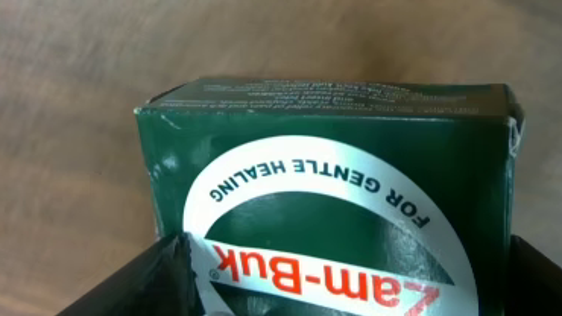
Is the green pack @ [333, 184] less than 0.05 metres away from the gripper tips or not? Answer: yes
